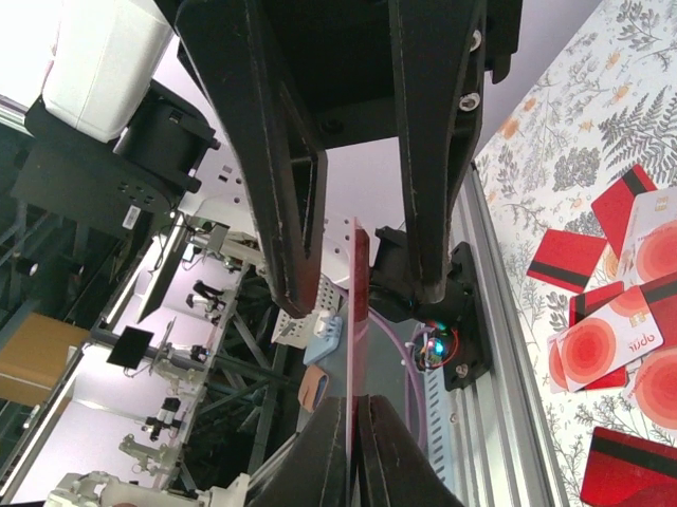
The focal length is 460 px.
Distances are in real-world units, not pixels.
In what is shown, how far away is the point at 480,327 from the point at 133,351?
3.545 m

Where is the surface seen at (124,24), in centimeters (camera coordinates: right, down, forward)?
(-11.9, -12.7, 25.4)

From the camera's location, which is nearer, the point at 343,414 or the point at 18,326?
the point at 343,414

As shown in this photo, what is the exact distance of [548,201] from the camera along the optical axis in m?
0.482

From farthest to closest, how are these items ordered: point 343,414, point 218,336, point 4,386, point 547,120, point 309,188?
1. point 4,386
2. point 218,336
3. point 547,120
4. point 309,188
5. point 343,414

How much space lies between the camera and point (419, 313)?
51.1 cm

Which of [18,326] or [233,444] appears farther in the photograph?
[18,326]

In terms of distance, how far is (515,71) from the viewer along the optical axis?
2.132 feet

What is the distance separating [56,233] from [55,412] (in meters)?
1.815

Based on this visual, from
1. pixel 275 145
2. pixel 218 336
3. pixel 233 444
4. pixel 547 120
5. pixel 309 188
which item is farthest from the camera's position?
pixel 218 336

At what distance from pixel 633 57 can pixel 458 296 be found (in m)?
0.304

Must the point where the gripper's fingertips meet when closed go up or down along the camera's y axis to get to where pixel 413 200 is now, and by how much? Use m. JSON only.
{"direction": "up", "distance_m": 0.046}

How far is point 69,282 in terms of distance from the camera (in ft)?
15.215

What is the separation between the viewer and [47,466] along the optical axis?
349.3 centimetres

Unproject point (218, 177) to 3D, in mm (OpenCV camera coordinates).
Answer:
(-107, -67, 409)

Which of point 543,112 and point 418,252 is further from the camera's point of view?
point 543,112

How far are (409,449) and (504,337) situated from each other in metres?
0.429

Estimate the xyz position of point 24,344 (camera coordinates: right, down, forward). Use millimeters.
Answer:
(-2825, 825, 4138)

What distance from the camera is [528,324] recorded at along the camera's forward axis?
436 mm

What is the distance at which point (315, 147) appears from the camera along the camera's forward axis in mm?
146

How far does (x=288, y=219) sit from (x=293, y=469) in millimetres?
55

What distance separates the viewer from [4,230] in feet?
13.213

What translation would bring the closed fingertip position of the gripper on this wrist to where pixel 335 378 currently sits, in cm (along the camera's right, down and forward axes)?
(-0.9, 19.8, 74.6)

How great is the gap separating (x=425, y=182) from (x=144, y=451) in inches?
160.91

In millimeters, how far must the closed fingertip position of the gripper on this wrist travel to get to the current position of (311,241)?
48

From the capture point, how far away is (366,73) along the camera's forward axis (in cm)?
13.9

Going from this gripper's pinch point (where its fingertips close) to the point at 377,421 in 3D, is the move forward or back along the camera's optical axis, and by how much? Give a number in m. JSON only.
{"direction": "back", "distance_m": 0.018}
